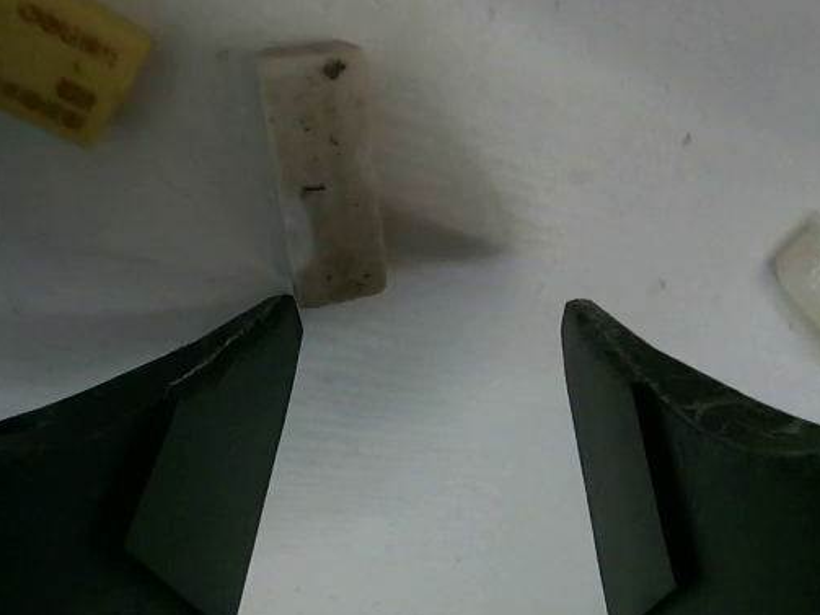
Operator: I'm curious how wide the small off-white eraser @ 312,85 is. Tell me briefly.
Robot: In reality, the small off-white eraser @ 312,85 is 1.9 centimetres wide.
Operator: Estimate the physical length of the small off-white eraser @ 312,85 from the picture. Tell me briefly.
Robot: A ruler laid along the small off-white eraser @ 312,85 would read about 5.6 centimetres.
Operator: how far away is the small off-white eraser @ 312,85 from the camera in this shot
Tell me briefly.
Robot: Looking through the camera, the small off-white eraser @ 312,85 is about 12.3 centimetres away.
